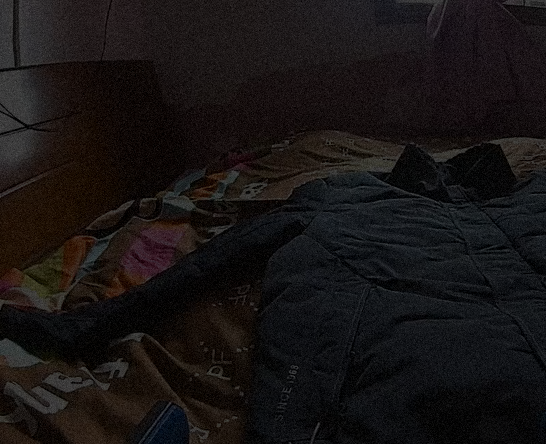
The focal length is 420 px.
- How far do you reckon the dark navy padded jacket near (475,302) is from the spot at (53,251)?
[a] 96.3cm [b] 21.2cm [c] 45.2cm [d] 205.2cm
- a
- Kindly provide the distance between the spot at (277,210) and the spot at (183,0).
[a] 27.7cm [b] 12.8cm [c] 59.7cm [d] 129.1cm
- d
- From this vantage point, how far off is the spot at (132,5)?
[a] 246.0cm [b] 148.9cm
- b
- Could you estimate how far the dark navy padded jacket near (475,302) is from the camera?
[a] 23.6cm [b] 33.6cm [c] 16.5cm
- b
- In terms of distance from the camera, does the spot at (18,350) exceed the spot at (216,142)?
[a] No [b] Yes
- a
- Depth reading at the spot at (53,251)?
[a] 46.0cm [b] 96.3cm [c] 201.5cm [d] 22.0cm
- b
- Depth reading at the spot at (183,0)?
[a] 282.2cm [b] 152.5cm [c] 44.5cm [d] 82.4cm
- b
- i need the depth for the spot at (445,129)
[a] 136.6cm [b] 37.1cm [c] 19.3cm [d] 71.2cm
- a
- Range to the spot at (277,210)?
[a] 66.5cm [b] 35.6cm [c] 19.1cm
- a
